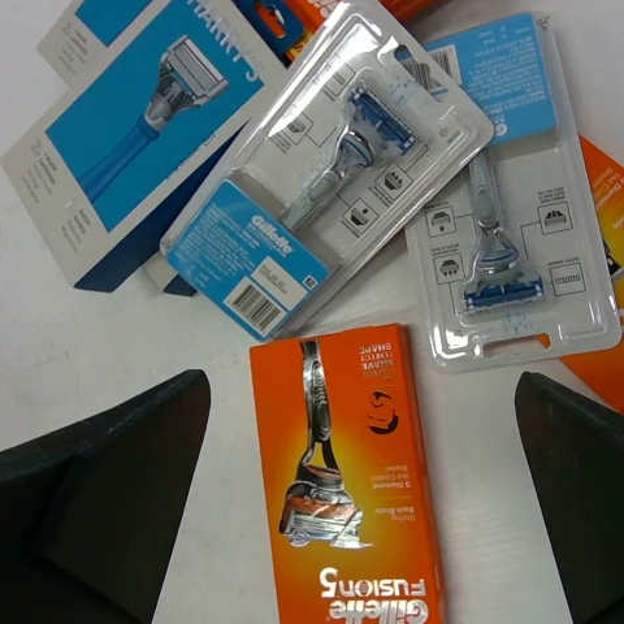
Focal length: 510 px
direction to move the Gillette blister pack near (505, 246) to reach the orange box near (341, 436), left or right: left
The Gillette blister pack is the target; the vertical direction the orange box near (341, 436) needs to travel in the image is up.
